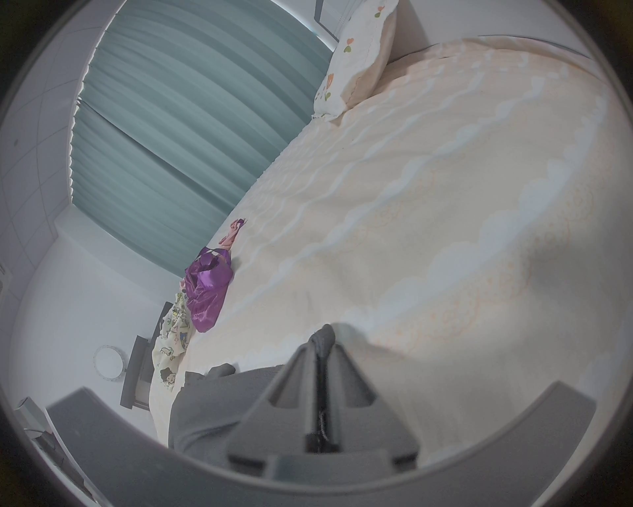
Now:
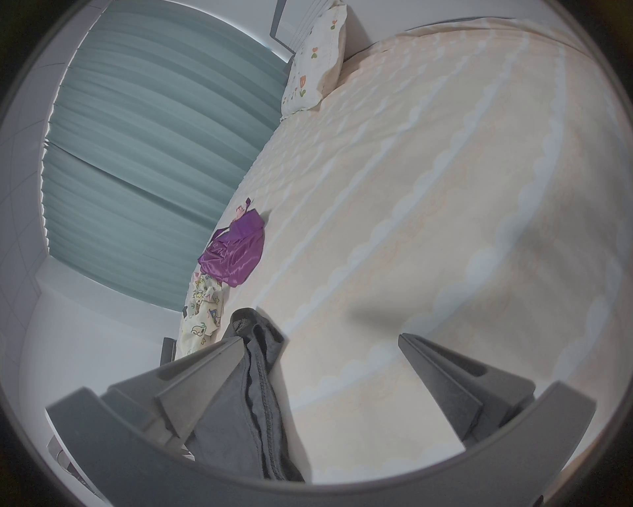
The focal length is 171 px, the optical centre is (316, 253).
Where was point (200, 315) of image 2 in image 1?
[168, 340]
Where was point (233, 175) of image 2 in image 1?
[258, 163]
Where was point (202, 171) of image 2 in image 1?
[226, 154]
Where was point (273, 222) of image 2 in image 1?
[233, 289]
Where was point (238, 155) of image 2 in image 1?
[266, 144]
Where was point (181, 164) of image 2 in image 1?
[206, 143]
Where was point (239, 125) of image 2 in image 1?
[271, 113]
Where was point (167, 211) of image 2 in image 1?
[187, 187]
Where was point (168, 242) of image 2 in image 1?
[184, 216]
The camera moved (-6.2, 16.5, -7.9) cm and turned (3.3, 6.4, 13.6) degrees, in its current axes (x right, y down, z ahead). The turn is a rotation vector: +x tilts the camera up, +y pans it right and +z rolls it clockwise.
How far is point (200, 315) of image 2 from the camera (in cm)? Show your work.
Match in image 1: (168, 340)
Lens distortion: too large to triangulate
Depth ≈ 32.4 cm
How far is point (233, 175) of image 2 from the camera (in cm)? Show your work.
Match in image 1: (258, 163)
Lens distortion: too large to triangulate
Depth ≈ 134.9 cm
